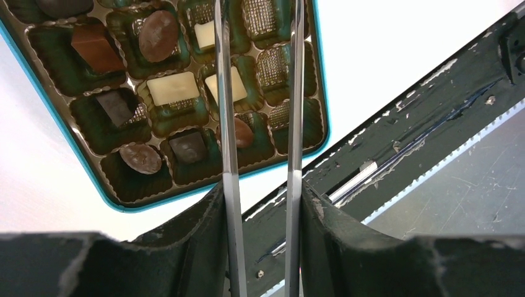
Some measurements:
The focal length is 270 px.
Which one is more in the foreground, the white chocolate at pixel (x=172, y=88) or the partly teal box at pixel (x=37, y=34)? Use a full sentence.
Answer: For the white chocolate at pixel (x=172, y=88) versus the partly teal box at pixel (x=37, y=34), closer to the camera is the partly teal box.
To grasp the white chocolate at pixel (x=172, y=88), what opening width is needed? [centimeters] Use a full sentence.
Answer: Measured across, the white chocolate at pixel (x=172, y=88) comes to 2.0 centimeters.
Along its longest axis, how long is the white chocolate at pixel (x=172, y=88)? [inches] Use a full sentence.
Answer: Based on the photo, the length of the white chocolate at pixel (x=172, y=88) is estimated at 1.4 inches.
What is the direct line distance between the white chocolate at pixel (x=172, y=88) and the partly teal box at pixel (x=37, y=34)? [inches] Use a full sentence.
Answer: The 3D distance between the white chocolate at pixel (x=172, y=88) and the partly teal box at pixel (x=37, y=34) comes to 3.3 inches.
